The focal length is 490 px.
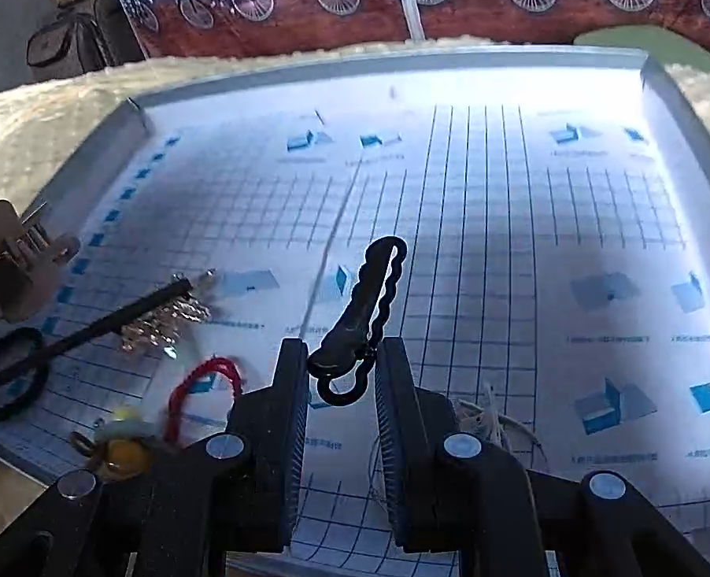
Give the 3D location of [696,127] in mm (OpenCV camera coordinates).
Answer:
(154, -66, 168)

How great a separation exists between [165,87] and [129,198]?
0.094 metres

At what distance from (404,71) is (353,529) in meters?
0.236

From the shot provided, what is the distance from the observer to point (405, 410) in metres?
0.096

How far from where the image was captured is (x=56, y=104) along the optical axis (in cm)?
39.8

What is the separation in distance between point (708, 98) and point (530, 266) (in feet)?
0.567

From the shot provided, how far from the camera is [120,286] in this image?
22.1 centimetres

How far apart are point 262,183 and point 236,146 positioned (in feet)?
0.157

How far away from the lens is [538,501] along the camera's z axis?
2.88 inches

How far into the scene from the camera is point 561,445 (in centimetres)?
13.6

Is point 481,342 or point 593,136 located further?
point 593,136

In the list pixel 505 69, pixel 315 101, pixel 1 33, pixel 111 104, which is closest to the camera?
pixel 505 69

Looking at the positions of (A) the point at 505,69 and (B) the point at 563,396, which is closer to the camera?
(B) the point at 563,396

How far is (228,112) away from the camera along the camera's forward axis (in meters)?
0.298

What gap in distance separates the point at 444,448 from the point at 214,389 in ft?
0.379

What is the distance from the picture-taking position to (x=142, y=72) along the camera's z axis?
416 mm

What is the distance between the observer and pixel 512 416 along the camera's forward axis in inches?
5.76

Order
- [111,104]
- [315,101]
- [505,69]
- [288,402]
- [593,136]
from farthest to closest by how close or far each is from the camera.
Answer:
1. [111,104]
2. [315,101]
3. [505,69]
4. [593,136]
5. [288,402]

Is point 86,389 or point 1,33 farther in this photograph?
point 1,33

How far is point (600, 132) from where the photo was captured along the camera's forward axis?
22.0cm

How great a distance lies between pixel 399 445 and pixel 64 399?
0.559ft

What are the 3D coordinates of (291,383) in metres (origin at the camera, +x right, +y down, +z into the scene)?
(-0.013, 0.021, 0.102)

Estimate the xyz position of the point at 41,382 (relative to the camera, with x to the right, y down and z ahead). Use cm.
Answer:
(-14.7, 4.9, 19.2)
